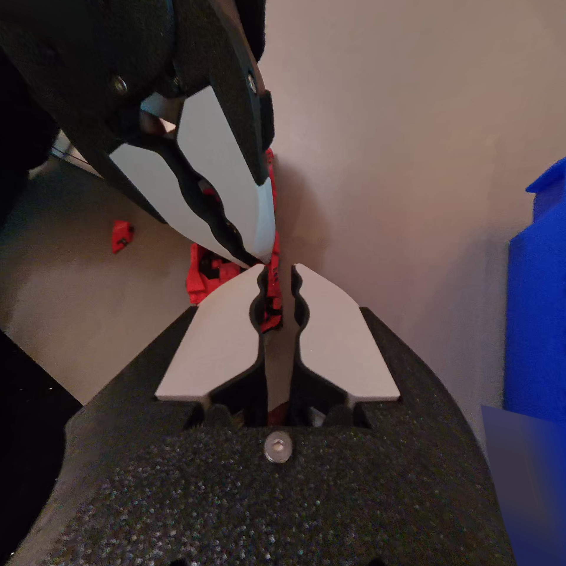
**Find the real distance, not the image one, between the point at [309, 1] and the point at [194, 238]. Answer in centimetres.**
26.3 cm

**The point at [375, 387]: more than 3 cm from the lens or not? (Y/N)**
Y

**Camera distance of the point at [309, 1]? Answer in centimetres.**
22.2 cm

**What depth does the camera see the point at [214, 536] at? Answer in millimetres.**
39 mm

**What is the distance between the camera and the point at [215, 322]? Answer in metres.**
0.087 m

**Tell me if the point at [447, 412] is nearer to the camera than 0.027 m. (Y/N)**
N

